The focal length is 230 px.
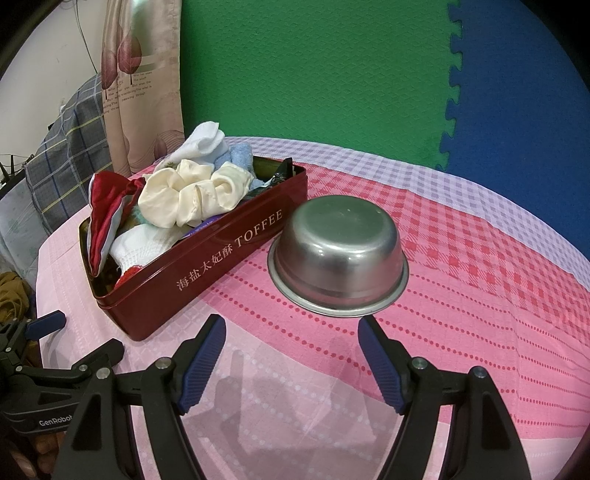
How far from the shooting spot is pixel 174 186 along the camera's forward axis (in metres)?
0.161

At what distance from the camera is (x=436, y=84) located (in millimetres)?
281

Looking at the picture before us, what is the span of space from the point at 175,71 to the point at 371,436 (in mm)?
850

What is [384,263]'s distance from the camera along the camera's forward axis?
157 millimetres

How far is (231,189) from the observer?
0.562ft

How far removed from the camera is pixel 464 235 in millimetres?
228

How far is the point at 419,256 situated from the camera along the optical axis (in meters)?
0.201

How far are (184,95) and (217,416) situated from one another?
0.885 m

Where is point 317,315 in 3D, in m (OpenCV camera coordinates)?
(0.019, 0.047, 0.158)

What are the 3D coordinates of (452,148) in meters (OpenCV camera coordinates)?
(0.332, -0.209, 0.343)

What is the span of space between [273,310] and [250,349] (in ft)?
0.113

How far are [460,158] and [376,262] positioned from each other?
1.315ft

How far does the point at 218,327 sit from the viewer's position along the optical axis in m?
0.098

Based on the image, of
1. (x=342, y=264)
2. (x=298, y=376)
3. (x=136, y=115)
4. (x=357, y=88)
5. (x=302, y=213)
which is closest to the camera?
(x=298, y=376)

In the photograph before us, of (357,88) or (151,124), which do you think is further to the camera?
(151,124)

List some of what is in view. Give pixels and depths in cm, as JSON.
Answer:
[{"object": "cream scrunchie", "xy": [192, 195], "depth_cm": 15.8}, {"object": "upturned steel bowl", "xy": [337, 254], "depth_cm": 15.2}, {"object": "white towel", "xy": [207, 142], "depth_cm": 20.7}, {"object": "dark red tin", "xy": [207, 269], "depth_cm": 16.7}, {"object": "round table", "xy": [479, 295], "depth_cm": 15.8}]

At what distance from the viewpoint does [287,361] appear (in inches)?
5.18

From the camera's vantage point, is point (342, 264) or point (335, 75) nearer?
point (342, 264)
